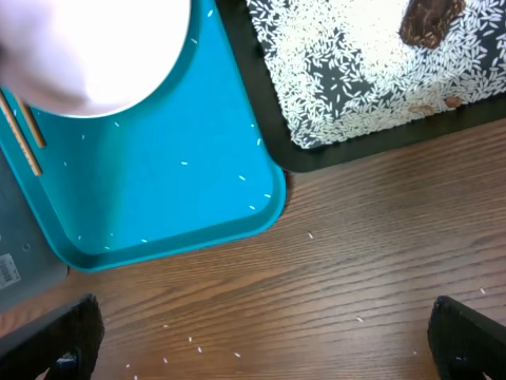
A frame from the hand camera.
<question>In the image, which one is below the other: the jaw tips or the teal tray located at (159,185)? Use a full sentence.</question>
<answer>The jaw tips appear below the teal tray located at (159,185) in the image.</answer>
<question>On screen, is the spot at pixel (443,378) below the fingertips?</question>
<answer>Yes.</answer>
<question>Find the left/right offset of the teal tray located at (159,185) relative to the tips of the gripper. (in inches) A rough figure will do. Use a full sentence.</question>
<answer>The lateral move that lines the hand up with the teal tray located at (159,185) is 4 inches to the left.</answer>
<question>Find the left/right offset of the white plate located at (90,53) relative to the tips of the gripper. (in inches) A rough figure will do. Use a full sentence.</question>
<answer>The lateral move that lines the hand up with the white plate located at (90,53) is 6 inches to the left.</answer>
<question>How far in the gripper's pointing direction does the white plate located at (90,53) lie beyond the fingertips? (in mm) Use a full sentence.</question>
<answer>Along the tool axis, the white plate located at (90,53) sits beyond the tool tip by 241 millimetres.</answer>
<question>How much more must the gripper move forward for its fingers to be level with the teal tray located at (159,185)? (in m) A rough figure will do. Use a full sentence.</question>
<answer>The forward distance from the fingertips along the gripper's axis to the teal tray located at (159,185) is 0.24 metres.</answer>
